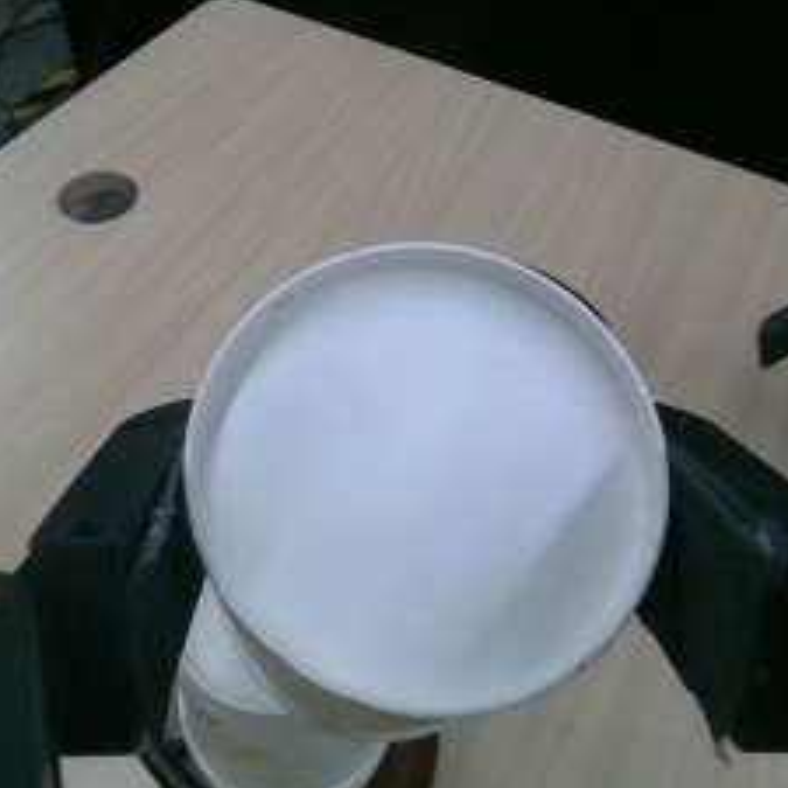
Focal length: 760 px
<question>What does the white paper cup at column 425, row 478 measure across?
A: 1.4 inches B: 2.0 inches C: 4.4 inches D: 3.0 inches</question>
<answer>B</answer>
